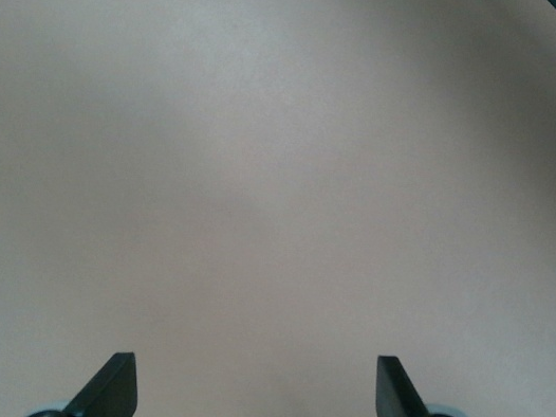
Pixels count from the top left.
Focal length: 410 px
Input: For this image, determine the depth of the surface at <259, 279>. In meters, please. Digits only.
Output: 0.369
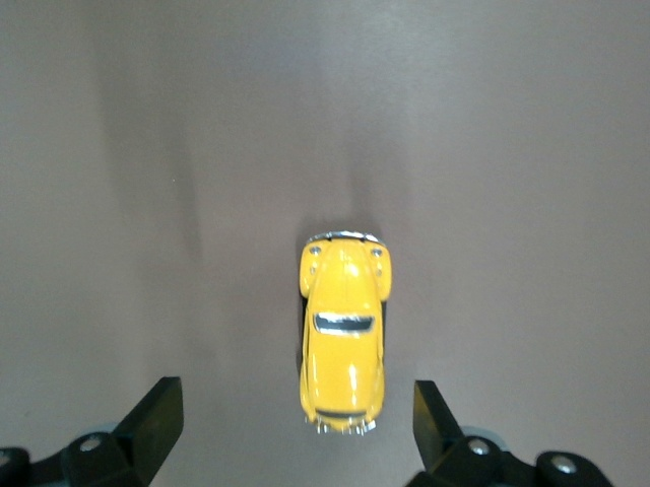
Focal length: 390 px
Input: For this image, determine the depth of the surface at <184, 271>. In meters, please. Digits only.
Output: 0.218
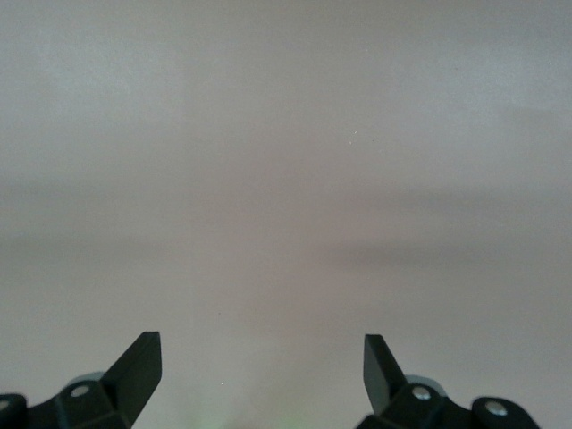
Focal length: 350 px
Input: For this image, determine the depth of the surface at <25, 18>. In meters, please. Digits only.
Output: 0.459
